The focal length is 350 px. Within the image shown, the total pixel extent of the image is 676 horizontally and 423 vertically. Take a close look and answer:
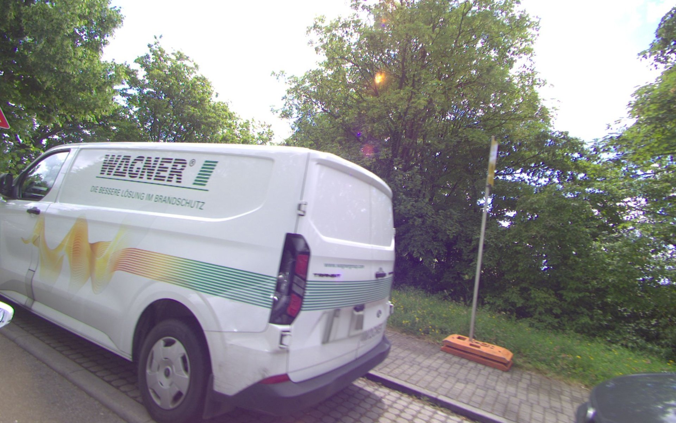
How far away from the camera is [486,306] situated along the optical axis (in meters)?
9.43

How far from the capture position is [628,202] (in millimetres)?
11292

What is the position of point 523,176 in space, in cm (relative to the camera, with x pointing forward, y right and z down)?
(1406, 744, -175)

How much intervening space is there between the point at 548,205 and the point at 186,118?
80.4ft

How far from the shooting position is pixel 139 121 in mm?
25466

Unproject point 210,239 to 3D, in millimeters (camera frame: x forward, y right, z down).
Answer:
(2267, -842, 117)

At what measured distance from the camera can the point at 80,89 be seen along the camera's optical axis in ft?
25.5

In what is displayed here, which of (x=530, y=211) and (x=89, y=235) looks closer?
(x=89, y=235)

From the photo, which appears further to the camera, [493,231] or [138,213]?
[493,231]

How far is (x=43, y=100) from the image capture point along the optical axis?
7.93 m

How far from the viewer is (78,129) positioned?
80.4 ft

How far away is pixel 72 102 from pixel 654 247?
12.8m

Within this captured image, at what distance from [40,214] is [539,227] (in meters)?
9.09

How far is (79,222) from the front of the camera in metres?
2.98

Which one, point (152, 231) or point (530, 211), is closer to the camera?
point (152, 231)

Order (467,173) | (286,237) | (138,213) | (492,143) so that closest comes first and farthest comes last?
(286,237) → (138,213) → (492,143) → (467,173)

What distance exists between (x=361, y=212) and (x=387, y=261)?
0.61m

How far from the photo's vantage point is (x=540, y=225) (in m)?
8.26

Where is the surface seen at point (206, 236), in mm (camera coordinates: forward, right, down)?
(2298, -881, 97)

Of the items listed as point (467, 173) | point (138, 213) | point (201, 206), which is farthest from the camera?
point (467, 173)

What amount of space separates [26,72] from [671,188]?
17578 millimetres

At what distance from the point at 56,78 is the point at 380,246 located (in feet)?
28.1

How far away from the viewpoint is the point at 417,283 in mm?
10891
